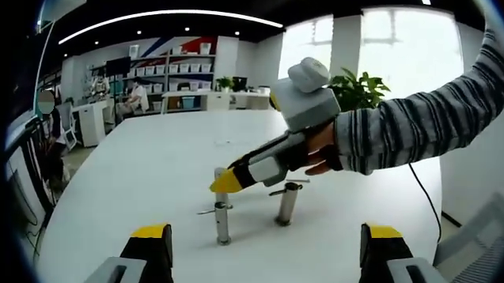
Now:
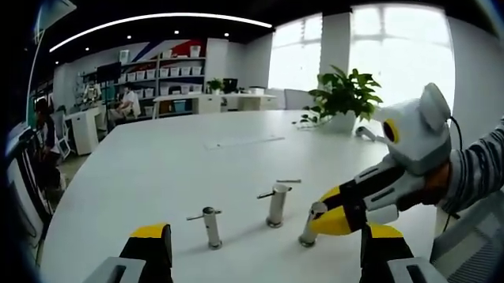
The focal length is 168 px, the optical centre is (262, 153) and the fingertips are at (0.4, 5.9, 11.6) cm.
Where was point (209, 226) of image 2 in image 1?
[219, 221]
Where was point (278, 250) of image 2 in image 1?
[286, 249]
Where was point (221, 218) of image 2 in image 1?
[231, 214]
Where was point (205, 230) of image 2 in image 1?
[215, 225]
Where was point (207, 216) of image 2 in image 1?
[219, 210]
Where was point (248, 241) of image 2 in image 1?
[258, 238]
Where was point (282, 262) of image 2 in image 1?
[289, 260]
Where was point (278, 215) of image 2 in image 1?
[288, 213]
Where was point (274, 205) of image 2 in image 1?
[285, 204]
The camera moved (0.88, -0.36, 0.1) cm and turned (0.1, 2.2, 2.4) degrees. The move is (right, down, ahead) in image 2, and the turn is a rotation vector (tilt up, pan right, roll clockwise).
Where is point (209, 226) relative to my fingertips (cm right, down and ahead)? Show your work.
Match in image 1: (219, 221)
Lens distortion: small
With the camera's turn undone = (219, 221) rotated by (-0.1, -2.2, -2.4) degrees = (215, 224)
Disparity in x = 215 - 209 = 6 px, too small to triangulate
Depth by eye: about 16.6 cm
Right of the camera: about -5.9 cm
Down from the camera: about 8.1 cm
Offset = (right, down, depth) - fingertips = (-5.9, 8.1, 16.6) - (0.4, 5.9, 11.6) = (-6.3, 2.2, 5.0) cm
Between the fingers? no
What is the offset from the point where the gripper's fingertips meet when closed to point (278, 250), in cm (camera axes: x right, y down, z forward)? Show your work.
Match in image 1: (286, 249)
Lens distortion: too large to triangulate
Depth by eye: about 18.9 cm
Right of the camera: about 2.0 cm
Down from the camera: about 12.5 cm
Offset = (right, down, depth) - fingertips = (2.0, 12.5, 18.9) - (0.4, 5.9, 11.6) = (1.6, 6.6, 7.3) cm
Between the fingers? no
